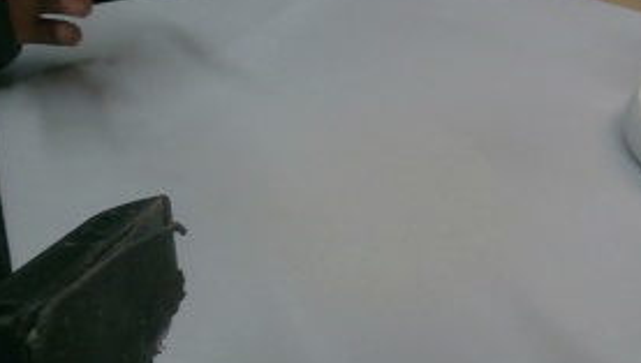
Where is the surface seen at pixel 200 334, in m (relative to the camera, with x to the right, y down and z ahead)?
(-0.045, 0.058, 0.195)

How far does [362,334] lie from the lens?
0.187 m

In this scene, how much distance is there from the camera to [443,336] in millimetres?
182

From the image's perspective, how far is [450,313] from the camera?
190 mm

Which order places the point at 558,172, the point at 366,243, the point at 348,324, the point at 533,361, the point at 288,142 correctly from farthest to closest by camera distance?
the point at 288,142 → the point at 558,172 → the point at 366,243 → the point at 348,324 → the point at 533,361

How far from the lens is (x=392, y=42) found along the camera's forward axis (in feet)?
1.322

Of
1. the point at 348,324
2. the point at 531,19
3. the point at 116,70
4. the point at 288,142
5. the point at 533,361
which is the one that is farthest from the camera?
the point at 531,19

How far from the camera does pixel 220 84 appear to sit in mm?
365

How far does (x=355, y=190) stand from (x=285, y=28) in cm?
23.6

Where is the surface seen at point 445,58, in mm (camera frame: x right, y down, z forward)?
(95, -92, 373)

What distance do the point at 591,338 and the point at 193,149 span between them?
0.226 metres

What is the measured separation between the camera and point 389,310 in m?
0.194

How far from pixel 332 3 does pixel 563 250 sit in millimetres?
358

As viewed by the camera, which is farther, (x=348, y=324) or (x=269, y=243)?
(x=269, y=243)

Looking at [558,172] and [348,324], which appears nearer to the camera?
[348,324]

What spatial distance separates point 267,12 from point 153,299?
0.442 metres

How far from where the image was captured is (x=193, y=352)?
0.619 feet

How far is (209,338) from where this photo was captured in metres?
0.193

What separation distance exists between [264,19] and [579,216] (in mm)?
337

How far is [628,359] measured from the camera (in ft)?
0.545

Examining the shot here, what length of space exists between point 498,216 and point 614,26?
27.9 cm

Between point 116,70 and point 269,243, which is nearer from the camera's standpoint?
point 269,243

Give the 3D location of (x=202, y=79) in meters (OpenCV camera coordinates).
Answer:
(-0.083, -0.073, 0.372)
